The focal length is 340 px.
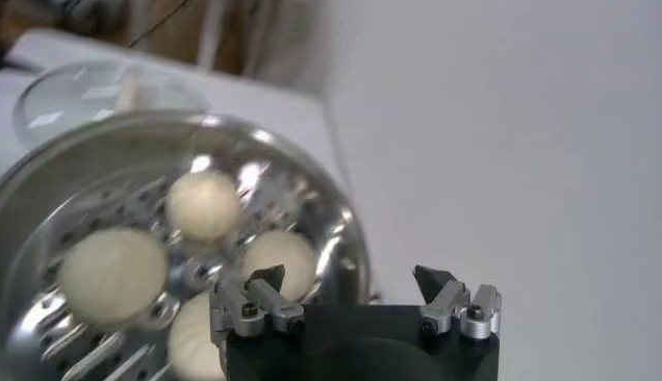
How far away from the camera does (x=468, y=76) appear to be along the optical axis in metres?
0.470

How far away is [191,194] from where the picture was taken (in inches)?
13.38

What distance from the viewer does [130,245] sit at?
10.73 inches

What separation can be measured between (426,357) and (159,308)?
0.254 m

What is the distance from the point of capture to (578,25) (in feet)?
1.130

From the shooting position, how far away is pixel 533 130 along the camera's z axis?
0.373 meters

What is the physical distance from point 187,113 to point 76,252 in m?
0.168

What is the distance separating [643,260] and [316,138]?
1.952ft

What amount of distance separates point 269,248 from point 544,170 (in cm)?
29.9

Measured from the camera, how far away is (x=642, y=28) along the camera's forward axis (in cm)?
29.6

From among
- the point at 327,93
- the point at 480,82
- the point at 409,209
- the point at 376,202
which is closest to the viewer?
the point at 480,82

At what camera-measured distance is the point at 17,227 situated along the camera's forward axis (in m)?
0.265

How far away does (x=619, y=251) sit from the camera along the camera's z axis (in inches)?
11.29

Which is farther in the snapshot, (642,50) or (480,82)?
(480,82)

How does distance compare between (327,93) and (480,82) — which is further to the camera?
(327,93)

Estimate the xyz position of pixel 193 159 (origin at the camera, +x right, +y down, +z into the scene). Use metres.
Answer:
(-0.162, -0.036, 0.402)

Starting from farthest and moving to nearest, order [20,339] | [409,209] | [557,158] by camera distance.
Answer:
[409,209] > [557,158] > [20,339]

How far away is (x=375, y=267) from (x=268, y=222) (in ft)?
0.916

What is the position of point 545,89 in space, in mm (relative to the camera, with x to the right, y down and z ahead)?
(234, -110, 366)

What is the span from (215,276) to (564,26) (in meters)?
0.446

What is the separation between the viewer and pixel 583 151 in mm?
324

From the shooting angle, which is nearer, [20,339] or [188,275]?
[20,339]

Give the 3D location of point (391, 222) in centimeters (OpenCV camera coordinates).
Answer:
(10.4, 5.4, 58.1)
